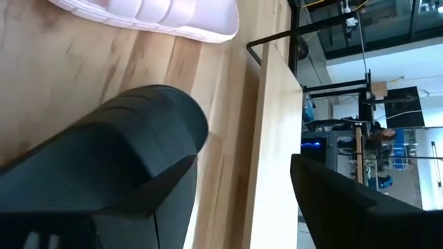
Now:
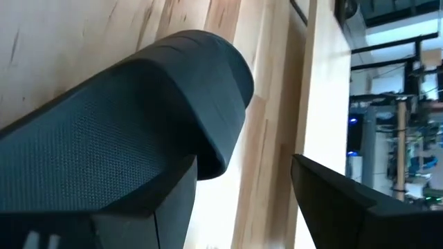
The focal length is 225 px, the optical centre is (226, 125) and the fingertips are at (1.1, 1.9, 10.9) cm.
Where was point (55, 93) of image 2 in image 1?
[19, 150]
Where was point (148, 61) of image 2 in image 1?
[103, 124]
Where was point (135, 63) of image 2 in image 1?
[91, 126]
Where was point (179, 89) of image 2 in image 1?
[131, 145]
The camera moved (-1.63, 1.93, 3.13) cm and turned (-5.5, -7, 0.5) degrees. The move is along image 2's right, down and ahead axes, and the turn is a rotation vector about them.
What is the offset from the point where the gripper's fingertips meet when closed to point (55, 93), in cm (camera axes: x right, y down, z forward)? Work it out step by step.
In image 1: (19, 150)
Lens distortion: small
Corrected for the turn = (19, 150) rotated by (5.5, 7, -0.5) degrees = (66, 128)
Parallax in y = 128 - 93 = 35 px
Pixels from centre = 128 - 125 = 3 px
Depth = (focal length × move down - pixels from centre × move ahead) / parallax = (225 × 1.93 - 3 × 3.13) / 35 = (434.25 - 9.39) / 35 = 424.86 / 35 = 12.1 cm
Right of the camera = (x - centre x) × depth / focal length = (55 - 226) × 12.1 / 225 = -9.2 cm
Down from the camera = (y - centre y) × depth / focal length = (93 - 125) × 12.1 / 225 = -1.7 cm
Offset = (right, down, depth) - fingertips = (-9.2, -1.7, 12.1) - (1.1, 1.9, 10.9) = (-10.3, -3.6, 1.2) cm
Would closing now pinch that exact spot? no
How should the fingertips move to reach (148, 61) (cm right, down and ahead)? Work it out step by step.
In image 1: (103, 124)
Lens distortion: small
Corrected for the turn = (103, 124) rotated by (5.5, 7, -0.5) degrees = (136, 104)
Parallax in y = 104 - 61 = 43 px
Pixels from centre = 104 - 125 = -21 px
Depth = (focal length × move down - pixels from centre × move ahead) / parallax = (225 × 1.93 - (-21) × 3.13) / 43 = (434.25 - (-65.73)) / 43 = 499.98 / 43 = 11.6 cm
Right of the camera = (x - centre x) × depth / focal length = (148 - 226) × 11.6 / 225 = -4.0 cm
Down from the camera = (y - centre y) × depth / focal length = (61 - 125) × 11.6 / 225 = -3.3 cm
Offset = (right, down, depth) - fingertips = (-4.0, -3.3, 11.6) - (1.1, 1.9, 10.9) = (-5.1, -5.2, 0.7) cm
Would closing now pinch that exact spot? no
